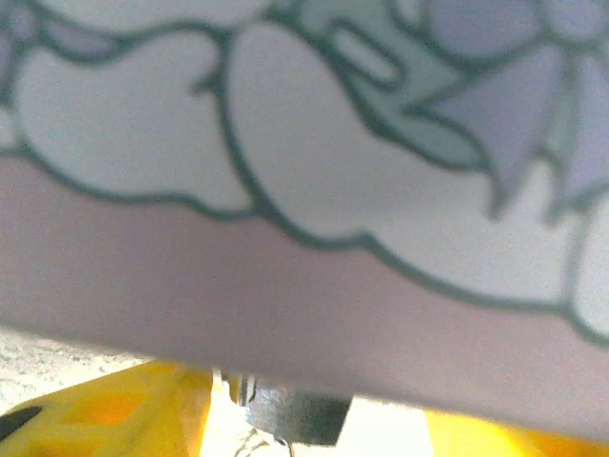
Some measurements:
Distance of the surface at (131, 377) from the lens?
Roughly 7.5 cm

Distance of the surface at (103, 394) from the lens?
Roughly 7.1 cm

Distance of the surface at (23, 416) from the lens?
Roughly 6.2 cm

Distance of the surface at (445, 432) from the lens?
Roughly 7.8 cm

